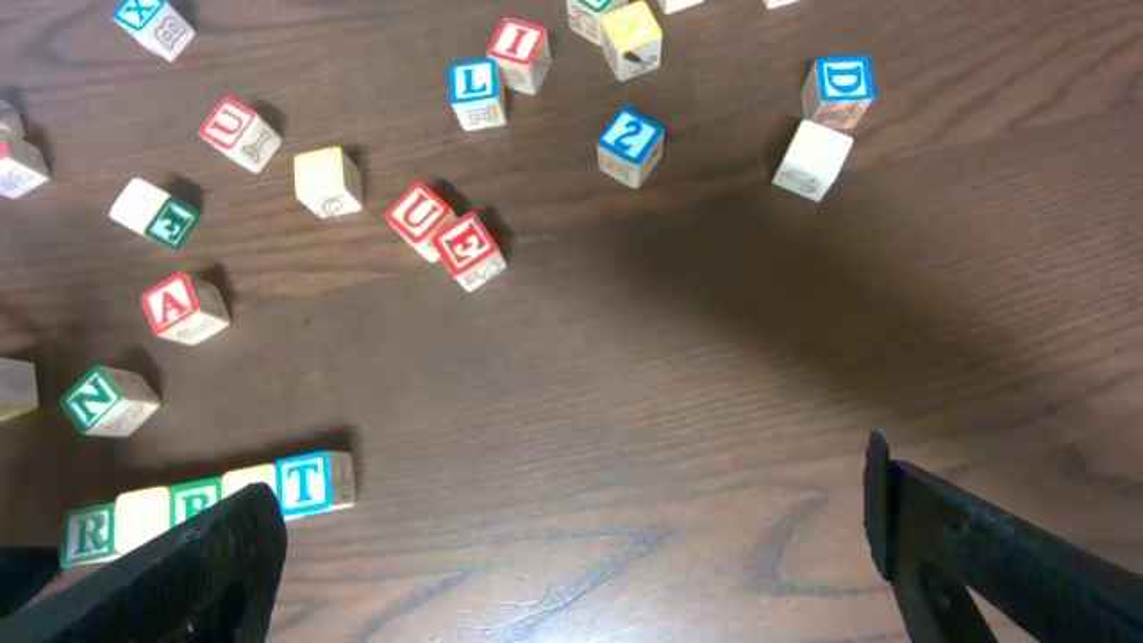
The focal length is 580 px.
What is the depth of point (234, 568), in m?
0.080
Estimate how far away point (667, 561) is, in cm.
30.6
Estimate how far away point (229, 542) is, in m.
0.078
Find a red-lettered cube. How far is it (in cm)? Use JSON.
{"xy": [467, 247], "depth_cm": 33.0}
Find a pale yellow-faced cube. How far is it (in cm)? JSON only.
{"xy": [327, 177], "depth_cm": 35.0}
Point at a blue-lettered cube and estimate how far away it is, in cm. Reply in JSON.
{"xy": [840, 91], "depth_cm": 33.4}
